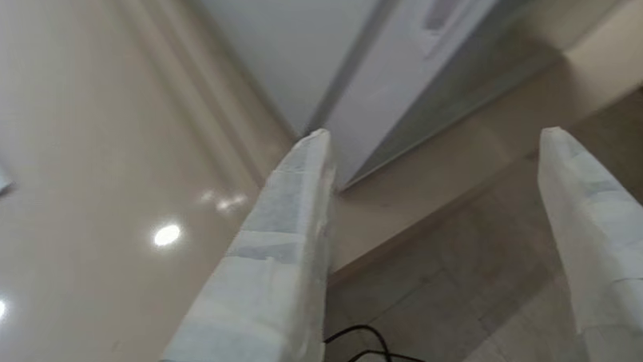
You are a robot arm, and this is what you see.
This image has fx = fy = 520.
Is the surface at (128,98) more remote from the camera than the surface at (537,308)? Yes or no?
no

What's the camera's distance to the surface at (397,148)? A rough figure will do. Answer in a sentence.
The range from the camera to the surface at (397,148) is 0.40 meters.

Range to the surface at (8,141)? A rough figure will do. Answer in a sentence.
The camera sees the surface at (8,141) at a depth of 0.36 meters.

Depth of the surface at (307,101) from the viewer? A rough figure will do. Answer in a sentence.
The surface at (307,101) sits 0.37 meters from the camera.

